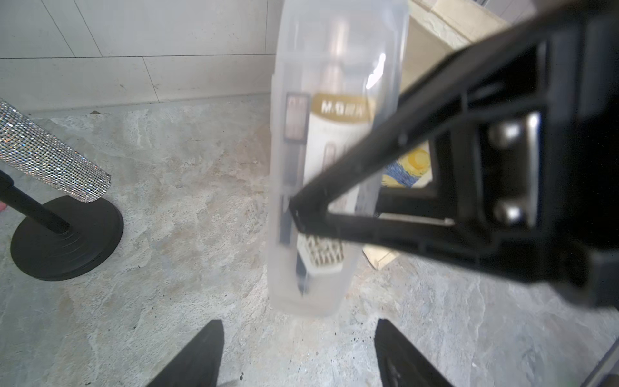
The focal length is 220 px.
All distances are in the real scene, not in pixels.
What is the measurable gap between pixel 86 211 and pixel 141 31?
31.2cm

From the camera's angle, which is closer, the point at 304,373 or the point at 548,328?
the point at 304,373

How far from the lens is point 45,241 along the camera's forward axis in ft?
0.892

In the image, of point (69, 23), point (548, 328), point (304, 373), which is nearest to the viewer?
point (304, 373)

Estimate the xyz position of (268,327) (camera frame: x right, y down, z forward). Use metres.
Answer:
(-0.042, 0.155, 0.288)

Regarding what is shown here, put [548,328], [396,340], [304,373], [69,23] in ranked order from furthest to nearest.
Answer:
1. [548,328]
2. [69,23]
3. [304,373]
4. [396,340]

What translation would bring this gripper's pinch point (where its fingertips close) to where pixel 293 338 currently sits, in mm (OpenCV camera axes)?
(-10, 118, 193)

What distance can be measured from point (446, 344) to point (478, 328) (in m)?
0.073

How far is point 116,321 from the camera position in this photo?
0.259 m

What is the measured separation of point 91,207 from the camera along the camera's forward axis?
0.296m

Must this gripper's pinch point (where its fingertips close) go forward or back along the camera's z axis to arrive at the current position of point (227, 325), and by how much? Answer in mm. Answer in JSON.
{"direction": "forward", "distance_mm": 185}

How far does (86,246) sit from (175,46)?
1.200 ft

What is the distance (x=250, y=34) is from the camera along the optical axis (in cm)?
43.7

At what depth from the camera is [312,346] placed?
0.946 ft

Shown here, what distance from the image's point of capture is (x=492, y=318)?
36.1 centimetres

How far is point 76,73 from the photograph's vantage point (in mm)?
398

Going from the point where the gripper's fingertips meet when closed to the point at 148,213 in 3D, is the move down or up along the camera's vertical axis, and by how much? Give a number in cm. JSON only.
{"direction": "up", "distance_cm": 3.6}

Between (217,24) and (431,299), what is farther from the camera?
(217,24)

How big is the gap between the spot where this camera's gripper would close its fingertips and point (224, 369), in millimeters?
231

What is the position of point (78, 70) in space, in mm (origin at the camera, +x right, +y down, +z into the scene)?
(-405, -229, 395)

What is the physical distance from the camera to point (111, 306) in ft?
0.871

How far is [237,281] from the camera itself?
30.8 cm

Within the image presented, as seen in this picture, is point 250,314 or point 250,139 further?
point 250,139

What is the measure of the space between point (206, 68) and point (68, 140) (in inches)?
10.59

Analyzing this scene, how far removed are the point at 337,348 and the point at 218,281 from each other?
0.184 metres

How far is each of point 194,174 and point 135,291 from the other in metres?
0.181

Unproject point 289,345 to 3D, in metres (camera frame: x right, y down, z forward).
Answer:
(-0.014, 0.174, 0.284)
